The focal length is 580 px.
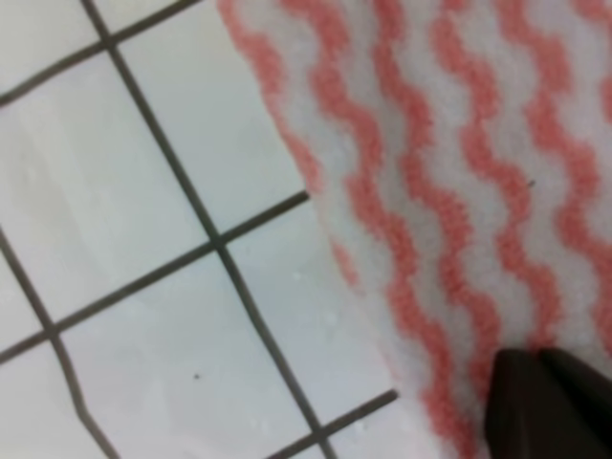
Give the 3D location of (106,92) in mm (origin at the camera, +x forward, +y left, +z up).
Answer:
(110, 35, 29)

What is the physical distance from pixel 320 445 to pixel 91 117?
0.253ft

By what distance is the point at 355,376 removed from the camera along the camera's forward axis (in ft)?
0.377

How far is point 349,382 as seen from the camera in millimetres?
115

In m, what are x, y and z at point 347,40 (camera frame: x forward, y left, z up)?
(0.109, -0.010, 0.038)

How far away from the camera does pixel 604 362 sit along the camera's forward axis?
11.8 centimetres

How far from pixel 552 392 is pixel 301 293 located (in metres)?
0.047

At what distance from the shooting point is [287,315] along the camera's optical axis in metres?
0.113

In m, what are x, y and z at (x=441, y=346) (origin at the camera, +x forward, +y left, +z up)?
(0.116, -0.029, -0.020)

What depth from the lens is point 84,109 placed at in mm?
110

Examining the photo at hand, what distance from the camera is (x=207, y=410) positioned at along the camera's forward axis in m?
0.114

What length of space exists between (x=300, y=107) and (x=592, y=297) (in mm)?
69

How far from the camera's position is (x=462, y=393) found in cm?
11.7

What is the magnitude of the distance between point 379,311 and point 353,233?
0.016 metres

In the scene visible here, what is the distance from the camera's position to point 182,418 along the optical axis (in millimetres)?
114

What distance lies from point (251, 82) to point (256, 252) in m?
0.032

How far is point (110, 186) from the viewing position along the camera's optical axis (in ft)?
0.363
